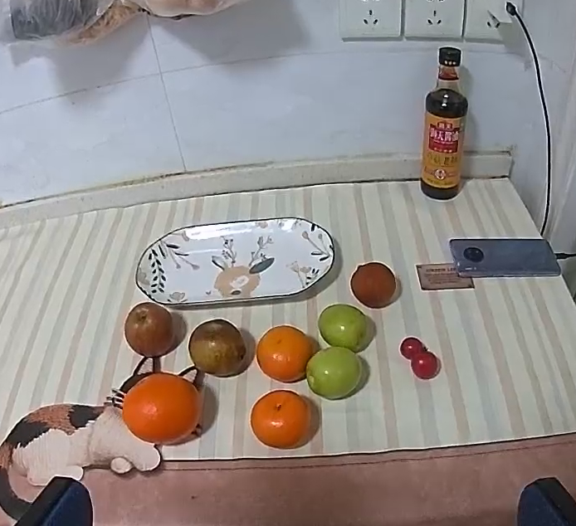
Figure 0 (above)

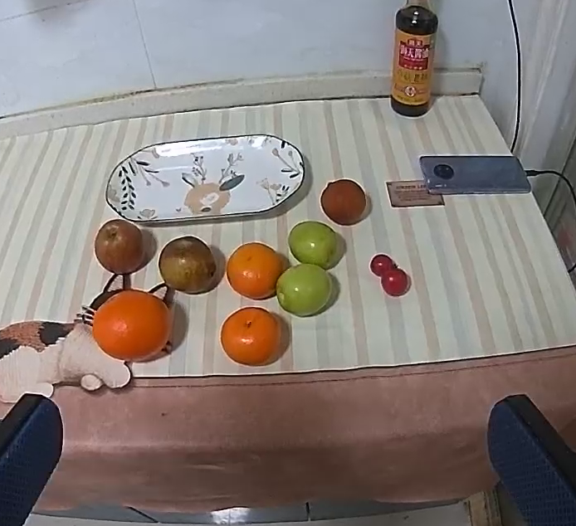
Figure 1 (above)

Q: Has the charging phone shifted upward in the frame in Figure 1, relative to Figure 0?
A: yes
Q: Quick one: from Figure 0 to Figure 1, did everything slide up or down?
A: up
